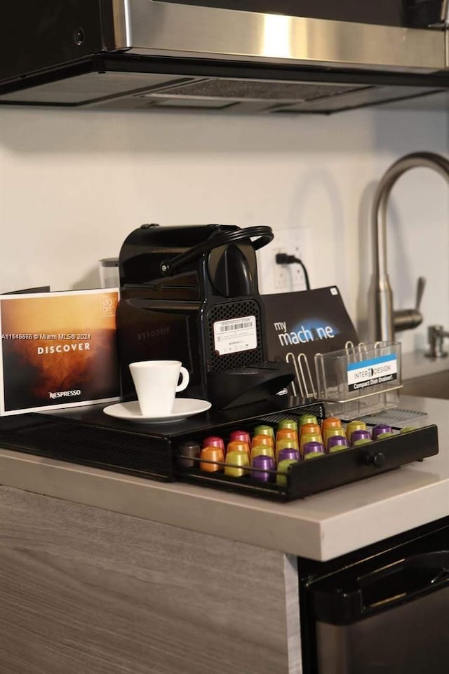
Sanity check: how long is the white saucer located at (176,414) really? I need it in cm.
approx. 13 centimetres
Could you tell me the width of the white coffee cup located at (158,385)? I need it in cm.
approx. 7 centimetres
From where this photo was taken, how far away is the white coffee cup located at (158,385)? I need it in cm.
approx. 173 centimetres
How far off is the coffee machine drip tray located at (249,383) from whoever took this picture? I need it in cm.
approx. 180 centimetres
